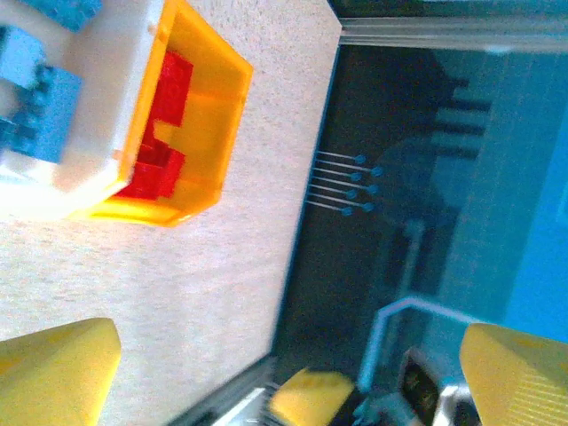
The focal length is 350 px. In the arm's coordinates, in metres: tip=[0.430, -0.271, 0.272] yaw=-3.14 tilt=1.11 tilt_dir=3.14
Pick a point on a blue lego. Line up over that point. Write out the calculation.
Blue lego: pixel (22, 55)
Spot straight below the gripper: left of the image
Error right in the image ≈ 0.072 m
Error up in the image ≈ 0.064 m
Image right, in the arm's axes = (cos(yaw), sin(yaw)) = (cos(-3.14), sin(-3.14)) = (-1.000, -0.002)
Image up, in the arm's axes = (-sin(yaw), cos(yaw)) = (0.002, -1.000)
Move = error right × image right + error up × image up = 0.072 × (-1.000, -0.002) + 0.064 × (0.002, -1.000) = (-0.072, -0.064) m
Target = tip + move = (0.430, -0.271) + (-0.072, -0.064) = (0.358, -0.335) m
Length of the move = √((-0.072)² + (-0.064)²) = 0.096 m
Lined up already (within 0.02 m)? 0.096 ≥ 0.02, so no
